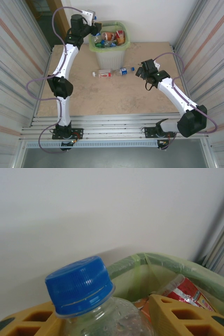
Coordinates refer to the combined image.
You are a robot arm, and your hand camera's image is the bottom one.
What's the depth to the surface at (x=19, y=191) (cm)? Digits only.
23.4
Does the camera see the surface at (x=211, y=260) at a greater distance than the surface at (x=126, y=291)?
Yep
What's the camera-distance offset of the surface at (x=214, y=190) beyond the surface at (x=85, y=324) (cm)? Digits only.
45.7
Where along the depth axis is the surface at (x=77, y=199), counting from the camera (cm)? Digits only.
28.8
What's the camera's distance to the surface at (x=5, y=237) (cm)? Digits only.
26.0
Work out how far the surface at (x=126, y=291) is from the surface at (x=214, y=190). Measure in cm. Digits only.
53.8
Estimate the real-world distance between the surface at (x=19, y=191) and the surface at (x=77, y=199). Measure in cm. Digits only.
10.3
